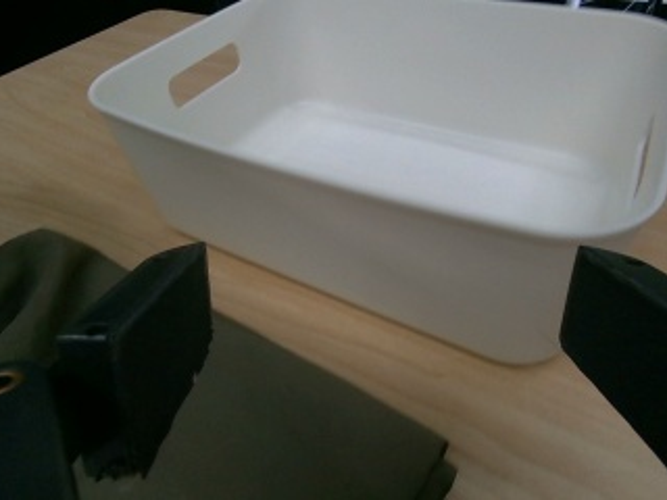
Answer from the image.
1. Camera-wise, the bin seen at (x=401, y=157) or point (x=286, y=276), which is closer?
point (x=286, y=276)
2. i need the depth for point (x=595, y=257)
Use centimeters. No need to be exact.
approximately 9 centimeters
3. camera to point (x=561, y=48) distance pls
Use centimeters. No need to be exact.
approximately 27 centimeters
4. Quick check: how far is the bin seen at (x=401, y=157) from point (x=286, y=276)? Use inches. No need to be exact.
approximately 6 inches
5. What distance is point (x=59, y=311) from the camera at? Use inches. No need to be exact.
approximately 9 inches
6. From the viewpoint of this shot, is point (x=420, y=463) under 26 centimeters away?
yes
